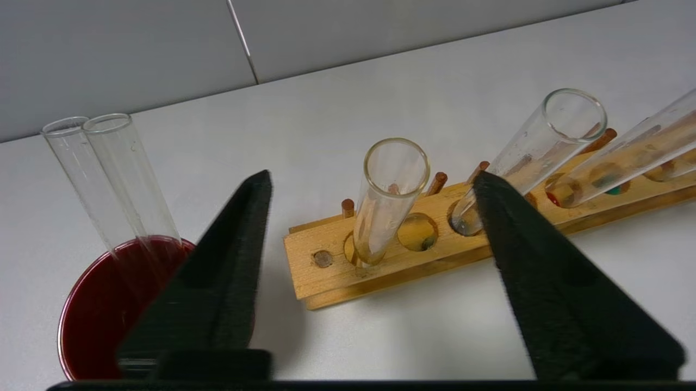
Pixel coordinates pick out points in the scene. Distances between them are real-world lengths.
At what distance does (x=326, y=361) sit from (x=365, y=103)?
0.731 feet

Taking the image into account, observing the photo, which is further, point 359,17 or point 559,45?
point 559,45

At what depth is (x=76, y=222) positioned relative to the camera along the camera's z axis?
0.961 ft

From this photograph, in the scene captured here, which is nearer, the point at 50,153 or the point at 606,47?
the point at 50,153

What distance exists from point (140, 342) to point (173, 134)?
29.6cm

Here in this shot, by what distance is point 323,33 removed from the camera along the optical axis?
1.022ft

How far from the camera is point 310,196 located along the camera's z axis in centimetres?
29.5

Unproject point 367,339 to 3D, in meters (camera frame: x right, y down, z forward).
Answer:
(0.016, 0.105, 0.251)

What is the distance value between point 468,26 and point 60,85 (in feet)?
1.23

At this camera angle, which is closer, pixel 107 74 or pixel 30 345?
pixel 30 345

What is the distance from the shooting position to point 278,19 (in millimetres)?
287

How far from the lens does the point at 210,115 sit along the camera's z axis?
330 millimetres

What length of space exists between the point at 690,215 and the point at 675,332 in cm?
9.7

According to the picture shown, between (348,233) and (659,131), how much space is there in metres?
0.14

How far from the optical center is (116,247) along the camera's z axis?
17.0cm

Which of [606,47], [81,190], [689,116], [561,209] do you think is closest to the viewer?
[689,116]

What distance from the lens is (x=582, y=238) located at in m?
0.28

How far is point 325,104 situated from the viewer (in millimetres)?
331

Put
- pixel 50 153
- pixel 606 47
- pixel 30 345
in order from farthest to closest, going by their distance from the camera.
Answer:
pixel 606 47, pixel 50 153, pixel 30 345

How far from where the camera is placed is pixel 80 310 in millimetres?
183

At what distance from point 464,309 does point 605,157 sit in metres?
0.14

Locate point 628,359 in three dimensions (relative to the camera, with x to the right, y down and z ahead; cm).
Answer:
(5.0, 2.9, 6.1)

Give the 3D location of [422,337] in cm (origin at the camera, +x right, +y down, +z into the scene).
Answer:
(5.6, 10.4, 25.0)
